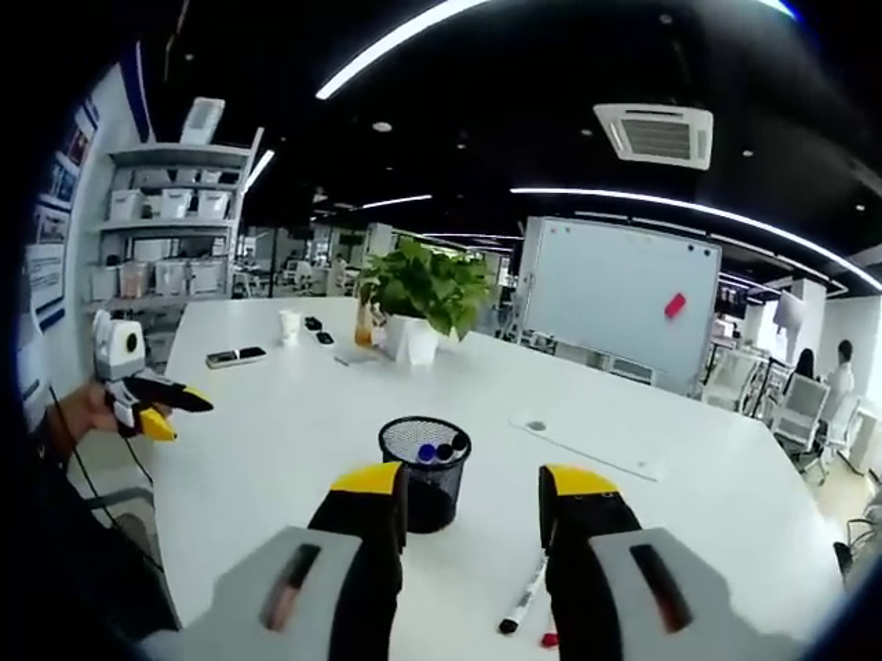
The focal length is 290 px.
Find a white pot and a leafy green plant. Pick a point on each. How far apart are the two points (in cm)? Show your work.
White pot: at (411, 340), depth ≈ 74.6 cm
Leafy green plant: at (421, 282), depth ≈ 68.0 cm
Gap in the image plane ≈ 14.3 cm
Depth gap = 74.6 - 68.0 = 6.6 cm
Distance = sqrt(gap in the image plane^2 + depth gap^2) = sqrt(14.3^2 + 6.6^2) = 15.7 cm
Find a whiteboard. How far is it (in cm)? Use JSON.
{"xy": [608, 281], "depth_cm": 116.5}
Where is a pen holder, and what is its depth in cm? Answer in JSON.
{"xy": [438, 457], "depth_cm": 22.7}
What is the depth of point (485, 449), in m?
0.427
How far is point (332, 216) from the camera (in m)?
5.172
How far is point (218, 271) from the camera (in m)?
1.642
